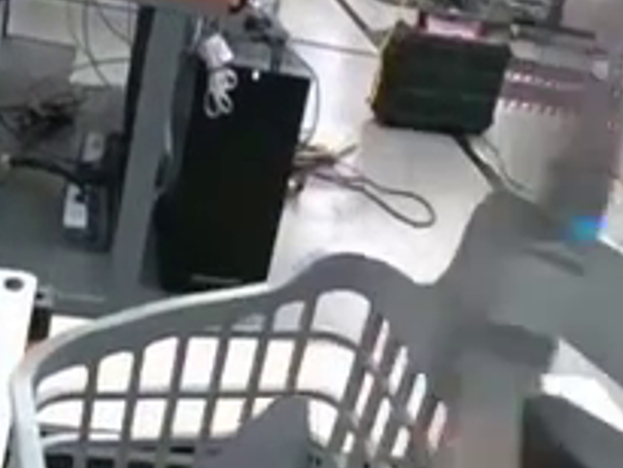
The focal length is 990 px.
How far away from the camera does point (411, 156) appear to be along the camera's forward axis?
3.49 meters

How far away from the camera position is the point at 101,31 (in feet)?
11.42

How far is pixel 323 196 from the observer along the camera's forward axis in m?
2.94

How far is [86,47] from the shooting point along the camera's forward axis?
322.9cm

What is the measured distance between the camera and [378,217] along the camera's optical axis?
288.8 cm

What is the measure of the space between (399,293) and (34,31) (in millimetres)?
3323

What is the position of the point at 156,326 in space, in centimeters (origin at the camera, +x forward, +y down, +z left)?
(23.9, 2.3, 3.8)

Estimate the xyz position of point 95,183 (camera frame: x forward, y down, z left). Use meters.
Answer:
(2.150, -0.107, 0.469)

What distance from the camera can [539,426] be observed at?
9.6cm

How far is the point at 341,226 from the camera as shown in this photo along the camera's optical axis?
2.77 m

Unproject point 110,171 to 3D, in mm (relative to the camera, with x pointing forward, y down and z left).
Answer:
(2198, -136, 446)

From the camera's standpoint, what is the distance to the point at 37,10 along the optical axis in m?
3.58

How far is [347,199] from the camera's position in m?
2.96
